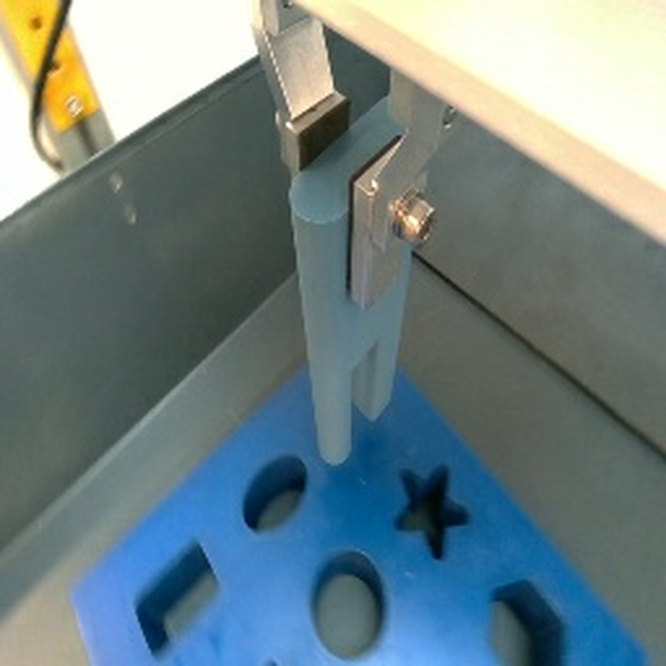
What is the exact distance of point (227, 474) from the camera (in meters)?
0.26

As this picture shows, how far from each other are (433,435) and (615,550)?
147 mm

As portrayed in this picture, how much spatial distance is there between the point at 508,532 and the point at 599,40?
229 mm

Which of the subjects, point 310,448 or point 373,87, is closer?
point 310,448

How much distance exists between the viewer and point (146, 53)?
12.40 inches

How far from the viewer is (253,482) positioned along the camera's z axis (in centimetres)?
26.4

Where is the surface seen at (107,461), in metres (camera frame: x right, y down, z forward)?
(-0.174, 0.077, 0.323)

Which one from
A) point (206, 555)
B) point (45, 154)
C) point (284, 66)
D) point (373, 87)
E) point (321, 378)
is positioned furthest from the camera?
point (373, 87)

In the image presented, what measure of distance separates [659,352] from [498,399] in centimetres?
11.8

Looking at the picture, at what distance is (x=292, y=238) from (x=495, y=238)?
188 mm

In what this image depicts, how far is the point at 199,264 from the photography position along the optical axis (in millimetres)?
333

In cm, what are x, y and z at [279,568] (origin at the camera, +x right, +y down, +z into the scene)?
(-2.7, 10.4, 23.7)

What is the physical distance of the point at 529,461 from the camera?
314 millimetres

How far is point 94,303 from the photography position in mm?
286

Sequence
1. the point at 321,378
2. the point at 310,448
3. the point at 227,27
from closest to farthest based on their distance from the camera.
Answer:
the point at 321,378, the point at 310,448, the point at 227,27

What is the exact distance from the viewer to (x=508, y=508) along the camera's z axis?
24.9cm

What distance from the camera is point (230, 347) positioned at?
370 millimetres

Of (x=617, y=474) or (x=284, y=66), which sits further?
(x=617, y=474)

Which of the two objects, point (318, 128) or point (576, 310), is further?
point (576, 310)

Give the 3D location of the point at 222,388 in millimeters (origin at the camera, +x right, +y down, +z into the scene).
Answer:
(-89, 36, 350)

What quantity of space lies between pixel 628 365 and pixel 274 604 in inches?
11.74

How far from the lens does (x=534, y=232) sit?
34.9 centimetres

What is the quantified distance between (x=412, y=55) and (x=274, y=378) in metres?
0.29
